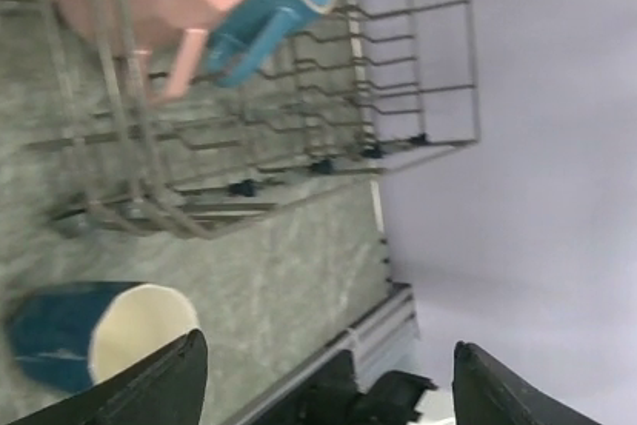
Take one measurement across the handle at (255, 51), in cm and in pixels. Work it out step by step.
Real size ≈ 8.0 cm
Edges: (223, 87), (293, 11)
Apparent size = sqrt((293 - 223)^2 + (87 - 11)^2) = 103 px
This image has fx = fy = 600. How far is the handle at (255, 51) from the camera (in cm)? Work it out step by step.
Depth = focal length * real size / apparent size = 600 * 8.0 / 103 = 46.6 cm
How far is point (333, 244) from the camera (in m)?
0.734
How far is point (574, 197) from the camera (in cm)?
74.3
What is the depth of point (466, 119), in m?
0.776
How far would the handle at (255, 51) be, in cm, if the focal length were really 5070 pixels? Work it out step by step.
Depth = focal length * real size / apparent size = 5070 * 8.0 / 103 = 393.8 cm
